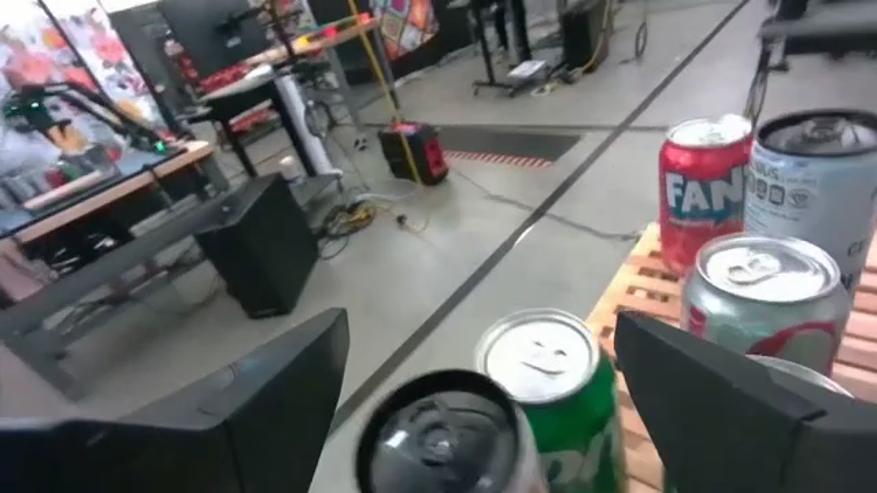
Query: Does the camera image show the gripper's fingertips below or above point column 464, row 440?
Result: In the camera image, the gripper's fingertips are above point column 464, row 440.
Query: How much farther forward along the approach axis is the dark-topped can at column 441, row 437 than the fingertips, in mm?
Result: Roughly 11 mm ahead of the tips.
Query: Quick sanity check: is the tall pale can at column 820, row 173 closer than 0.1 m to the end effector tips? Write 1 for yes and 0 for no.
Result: 0
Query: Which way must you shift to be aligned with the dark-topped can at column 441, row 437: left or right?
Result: For the dark-topped can at column 441, row 437, it's left.
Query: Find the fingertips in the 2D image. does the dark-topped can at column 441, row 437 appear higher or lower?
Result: The dark-topped can at column 441, row 437 is lower in the 2D image.
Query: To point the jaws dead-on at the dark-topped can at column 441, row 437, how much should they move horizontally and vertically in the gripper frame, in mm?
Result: Shift 10 mm to the left and 45 mm down.
